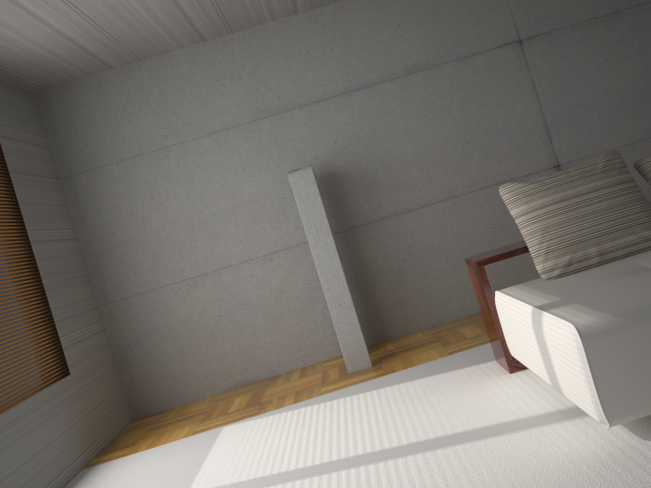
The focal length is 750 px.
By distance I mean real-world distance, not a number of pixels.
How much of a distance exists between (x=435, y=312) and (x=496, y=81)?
2.23 m

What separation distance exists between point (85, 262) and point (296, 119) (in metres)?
2.34

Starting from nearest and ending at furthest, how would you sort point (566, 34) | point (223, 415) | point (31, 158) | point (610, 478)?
point (610, 478)
point (223, 415)
point (31, 158)
point (566, 34)

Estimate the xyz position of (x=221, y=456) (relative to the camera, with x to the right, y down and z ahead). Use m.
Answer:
(-0.65, 1.33, 4.82)

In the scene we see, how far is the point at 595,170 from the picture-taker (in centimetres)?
446

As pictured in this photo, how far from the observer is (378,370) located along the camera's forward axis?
584 cm

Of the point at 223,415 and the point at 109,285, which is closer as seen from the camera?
the point at 223,415

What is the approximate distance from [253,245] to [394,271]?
133 centimetres

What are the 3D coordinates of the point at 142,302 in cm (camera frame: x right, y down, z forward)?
(-168, 54, 702)

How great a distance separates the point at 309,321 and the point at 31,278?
2416 mm

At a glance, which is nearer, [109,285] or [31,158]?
[31,158]

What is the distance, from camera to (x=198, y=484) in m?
4.37

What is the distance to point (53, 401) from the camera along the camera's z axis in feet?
18.1

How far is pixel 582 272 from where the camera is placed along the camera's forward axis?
421cm

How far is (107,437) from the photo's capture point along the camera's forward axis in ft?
20.8

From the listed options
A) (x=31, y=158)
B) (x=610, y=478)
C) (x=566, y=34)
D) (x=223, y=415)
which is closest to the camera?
(x=610, y=478)

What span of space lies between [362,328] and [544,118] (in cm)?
258

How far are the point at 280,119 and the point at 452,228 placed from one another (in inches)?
74.1

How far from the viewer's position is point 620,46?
271 inches

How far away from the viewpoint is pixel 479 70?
6900 mm

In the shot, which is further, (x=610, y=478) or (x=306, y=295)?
(x=306, y=295)

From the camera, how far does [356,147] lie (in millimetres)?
6941

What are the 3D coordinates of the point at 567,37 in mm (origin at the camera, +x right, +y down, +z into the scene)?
(2255, -1925, 6880)
